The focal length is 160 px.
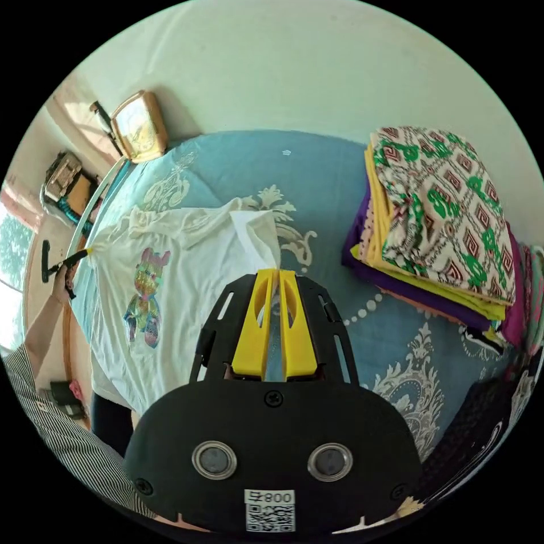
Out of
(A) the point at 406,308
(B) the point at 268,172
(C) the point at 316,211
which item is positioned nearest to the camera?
(A) the point at 406,308

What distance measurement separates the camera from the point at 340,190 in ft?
1.063

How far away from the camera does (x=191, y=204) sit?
38.5 centimetres

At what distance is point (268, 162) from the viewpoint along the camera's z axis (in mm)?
382

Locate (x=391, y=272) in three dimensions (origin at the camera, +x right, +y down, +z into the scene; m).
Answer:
(0.176, 0.000, 0.195)

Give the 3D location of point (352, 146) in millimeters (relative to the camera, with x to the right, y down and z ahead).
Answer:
(243, -380, 356)

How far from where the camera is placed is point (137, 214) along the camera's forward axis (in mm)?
432

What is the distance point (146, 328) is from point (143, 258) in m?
0.199

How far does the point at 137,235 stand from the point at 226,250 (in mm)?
362

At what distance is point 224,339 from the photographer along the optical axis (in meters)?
0.068

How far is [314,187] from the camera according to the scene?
0.337 metres

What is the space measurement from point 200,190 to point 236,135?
28.4 centimetres

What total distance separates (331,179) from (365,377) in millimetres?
429

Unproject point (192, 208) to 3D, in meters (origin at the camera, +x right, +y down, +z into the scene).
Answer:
(-0.211, -0.170, 0.376)

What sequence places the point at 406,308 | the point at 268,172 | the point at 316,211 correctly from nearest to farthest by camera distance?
the point at 406,308 < the point at 316,211 < the point at 268,172

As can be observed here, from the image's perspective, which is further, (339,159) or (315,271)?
(339,159)

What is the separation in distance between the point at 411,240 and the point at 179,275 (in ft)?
1.376

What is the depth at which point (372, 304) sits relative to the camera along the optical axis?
0.252 m

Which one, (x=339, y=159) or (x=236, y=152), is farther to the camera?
(x=236, y=152)

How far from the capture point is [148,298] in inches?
13.22

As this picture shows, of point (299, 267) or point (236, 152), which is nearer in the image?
point (299, 267)

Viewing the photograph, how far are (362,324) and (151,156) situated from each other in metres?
1.070

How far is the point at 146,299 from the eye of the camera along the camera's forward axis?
33.6cm
